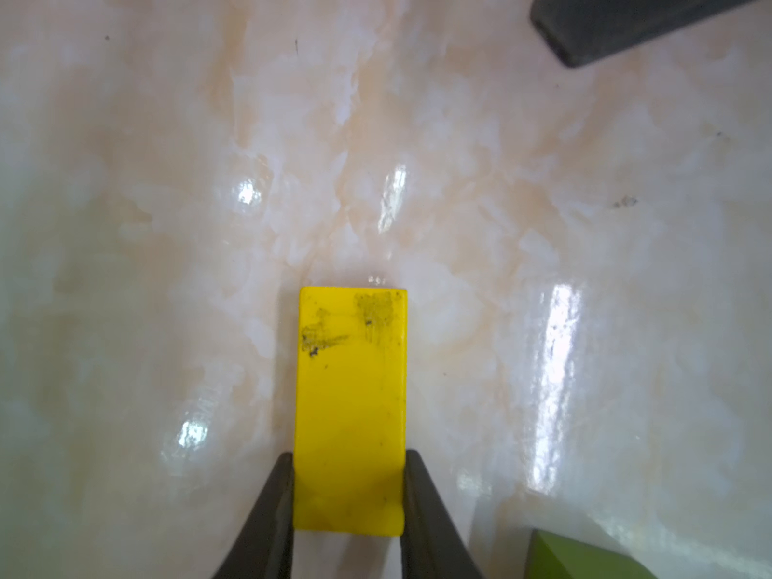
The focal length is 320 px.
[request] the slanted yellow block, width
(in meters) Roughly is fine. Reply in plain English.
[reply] Approximately 0.03 m.
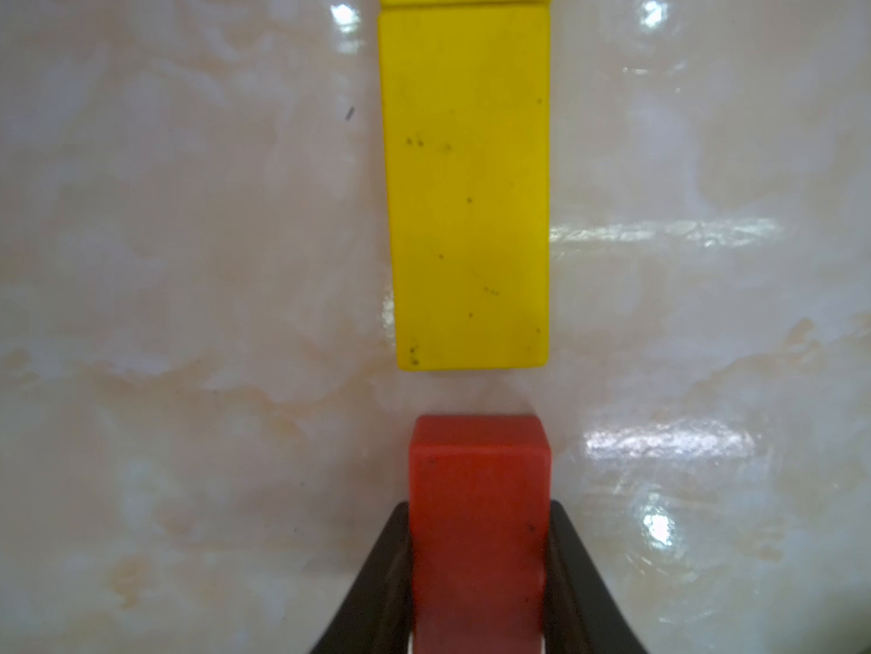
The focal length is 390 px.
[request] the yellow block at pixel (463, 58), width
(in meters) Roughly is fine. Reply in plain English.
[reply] Approximately 0.03 m.
